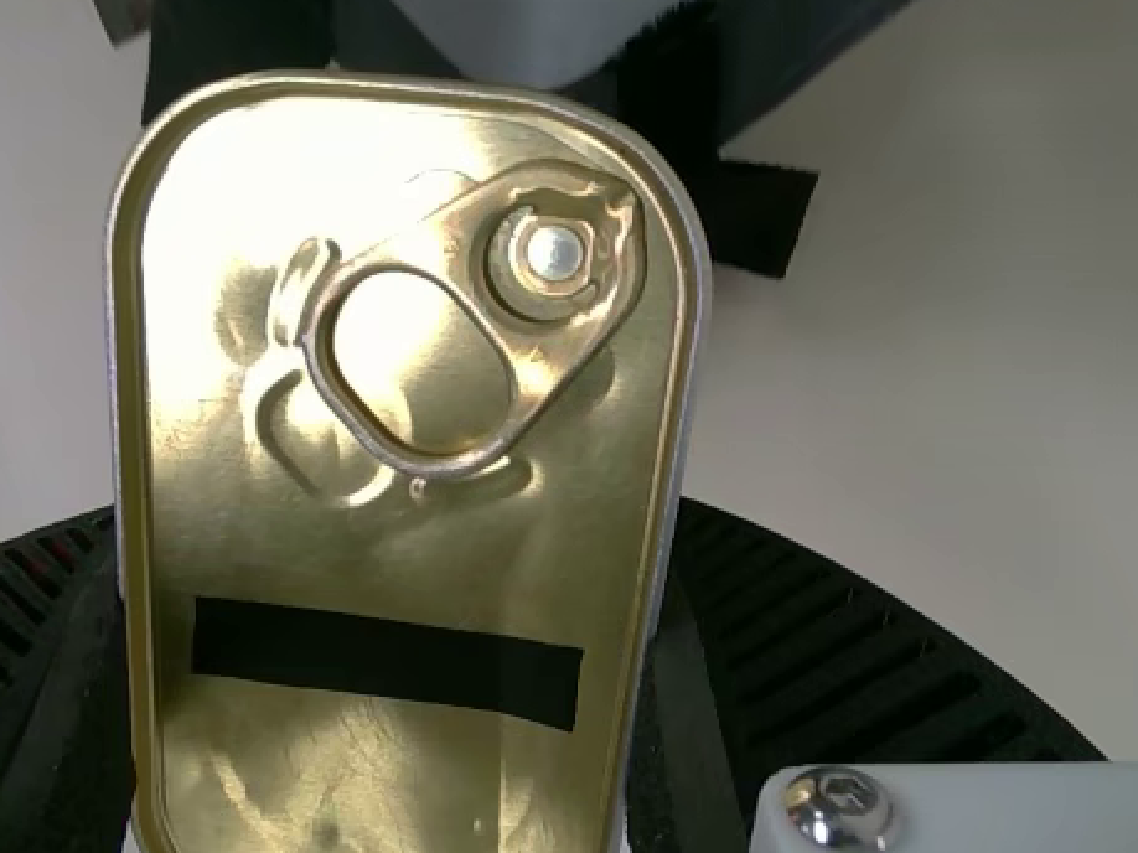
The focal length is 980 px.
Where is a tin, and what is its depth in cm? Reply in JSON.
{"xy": [412, 807], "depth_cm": 9.8}
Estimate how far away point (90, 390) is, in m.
0.265
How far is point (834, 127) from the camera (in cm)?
24.9
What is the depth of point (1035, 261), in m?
0.243
